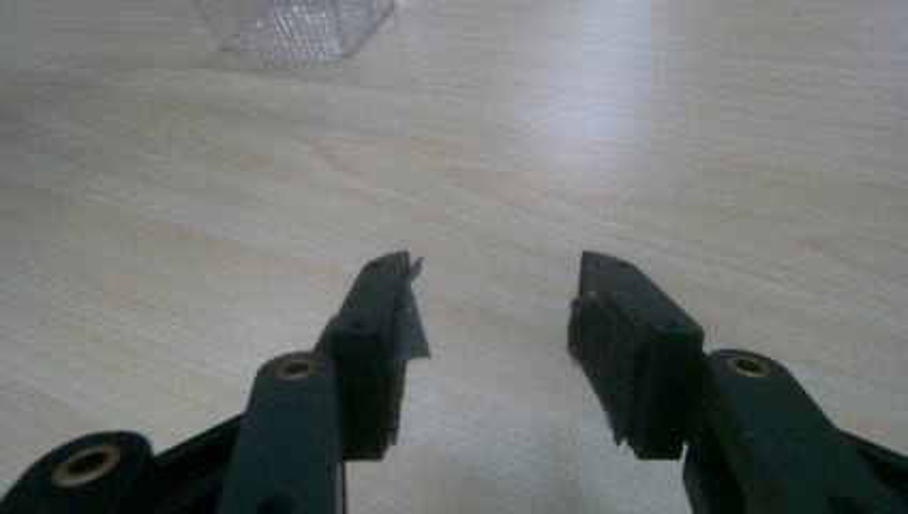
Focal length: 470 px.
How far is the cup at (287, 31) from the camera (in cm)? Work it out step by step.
Actual size ~ 10.7 cm
Edge pixels: (210, 31), (373, 31)
Size in the image = 373 - 210 = 163 px
Depth = focal length * actual size / size in the image = 470 * 10.7 / 163 = 30.9 cm
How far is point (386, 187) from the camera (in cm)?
21.0
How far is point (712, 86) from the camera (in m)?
0.227
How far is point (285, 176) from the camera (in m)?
0.223
